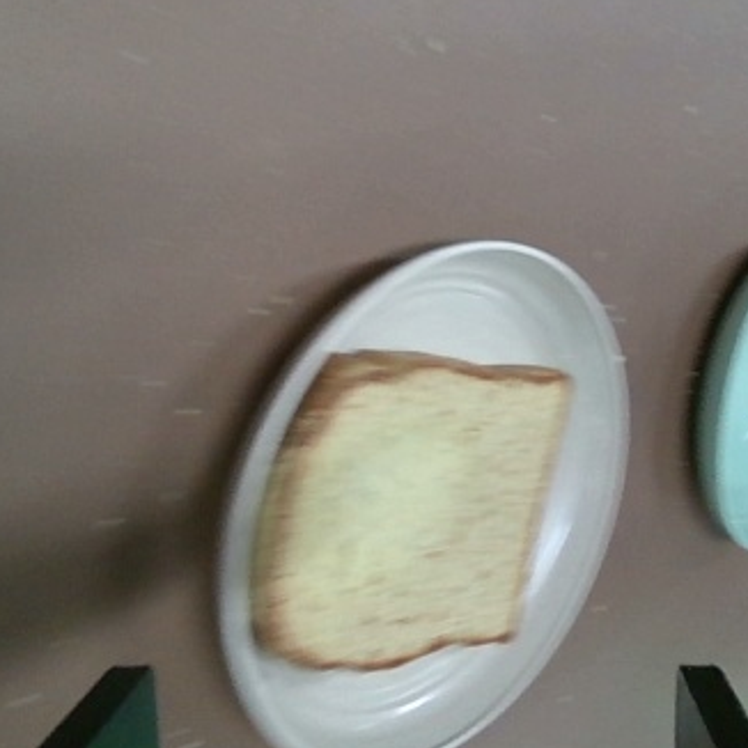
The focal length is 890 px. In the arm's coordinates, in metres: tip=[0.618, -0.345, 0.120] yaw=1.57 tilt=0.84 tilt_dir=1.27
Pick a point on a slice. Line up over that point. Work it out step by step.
Slice: at (414, 512)
Going straight down, the gripper lands at: (104, 482)
Offset right in the picture ≈ 0.094 m
Offset up in the picture ≈ -0.039 m
Picture right, in the arm's axes = (cos(yaw), sin(yaw)) = (cos(1.57), sin(1.57)) = (0.001, 1.000)
Picture up, in the arm's axes = (-sin(yaw), cos(yaw)) = (-1.000, 0.001)
Move = offset right · picture right + offset up · picture up = 0.094 · (0.001, 1.000) + (-0.039) · (-1.000, 0.001) = (0.039, 0.094) m
Goal = tip + move = (0.618, -0.345) + (0.039, 0.094) = (0.657, -0.251) m
Length of the move = √(0.039² + 0.094²) = 0.102 m
Lined up to begin with (within 0.02 m)? 0.102 ≥ 0.02, so no
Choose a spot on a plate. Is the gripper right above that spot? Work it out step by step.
Plate: at (583, 549)
Going straight down, the gripper lands at: (104, 482)
Offset right in the picture ≈ 0.195 m
Offset up in the picture ≈ -0.100 m
Picture right, in the arm's axes = (cos(yaw), sin(yaw)) = (cos(1.57), sin(1.57)) = (0.001, 1.000)
Picture up, in the arm's axes = (-sin(yaw), cos(yaw)) = (-1.000, 0.001)
Move = offset right · picture right + offset up · picture up = 0.195 · (0.001, 1.000) + (-0.100) · (-1.000, 0.001) = (0.100, 0.195) m
Goal = tip + move = (0.618, -0.345) + (0.100, 0.195) = (0.718, -0.150) m
Length of the move = √(0.100² + 0.195²) = 0.219 m
Lined up (within 0.02 m)? 0.219 ≥ 0.02, so no
